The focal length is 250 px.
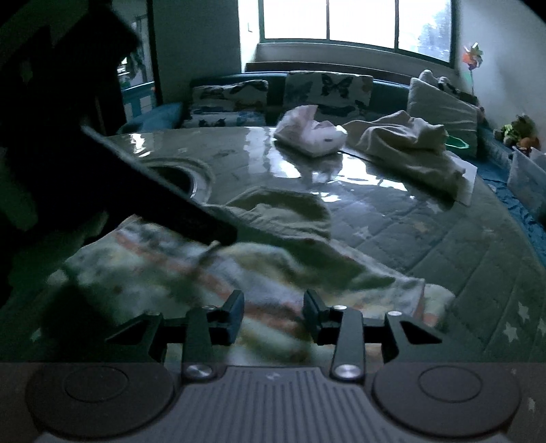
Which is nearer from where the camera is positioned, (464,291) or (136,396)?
(136,396)

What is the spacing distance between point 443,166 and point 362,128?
7.10 inches

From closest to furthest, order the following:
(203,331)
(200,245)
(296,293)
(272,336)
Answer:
1. (203,331)
2. (272,336)
3. (296,293)
4. (200,245)

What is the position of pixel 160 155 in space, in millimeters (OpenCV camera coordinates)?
(-221, -157, 444)

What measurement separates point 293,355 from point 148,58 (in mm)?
4683

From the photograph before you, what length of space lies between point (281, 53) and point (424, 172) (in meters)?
2.346

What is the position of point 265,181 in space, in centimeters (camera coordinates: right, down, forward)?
(-1.0, -7.4, 33.9)

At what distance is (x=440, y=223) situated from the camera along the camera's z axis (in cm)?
25.9

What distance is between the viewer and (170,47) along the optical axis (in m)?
1.575

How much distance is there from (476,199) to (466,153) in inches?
51.21

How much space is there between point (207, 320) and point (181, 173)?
342mm

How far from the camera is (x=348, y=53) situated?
1859 mm

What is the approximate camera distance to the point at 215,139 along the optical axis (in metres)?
0.489

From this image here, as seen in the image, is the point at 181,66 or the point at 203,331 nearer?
the point at 203,331

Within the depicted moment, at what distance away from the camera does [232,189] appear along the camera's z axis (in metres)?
0.325

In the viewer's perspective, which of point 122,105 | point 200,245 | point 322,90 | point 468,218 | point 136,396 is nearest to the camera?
point 136,396

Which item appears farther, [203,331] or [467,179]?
[467,179]

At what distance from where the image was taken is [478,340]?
14.1 centimetres

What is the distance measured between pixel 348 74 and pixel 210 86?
3.286 feet

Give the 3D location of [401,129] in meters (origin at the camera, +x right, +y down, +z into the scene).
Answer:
(0.237, -0.196, 0.394)

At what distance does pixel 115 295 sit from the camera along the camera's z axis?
163mm

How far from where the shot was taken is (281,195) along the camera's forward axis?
0.264 m

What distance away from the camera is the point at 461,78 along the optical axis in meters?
1.587
